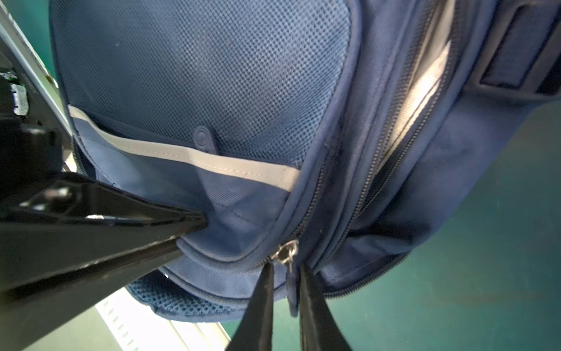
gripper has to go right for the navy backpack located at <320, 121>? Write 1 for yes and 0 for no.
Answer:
1
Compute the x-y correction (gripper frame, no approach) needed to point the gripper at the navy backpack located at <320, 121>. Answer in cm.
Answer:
Right: 1.6 cm and up: 6.9 cm.
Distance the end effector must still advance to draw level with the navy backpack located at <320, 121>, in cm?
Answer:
Approx. 1.7 cm.
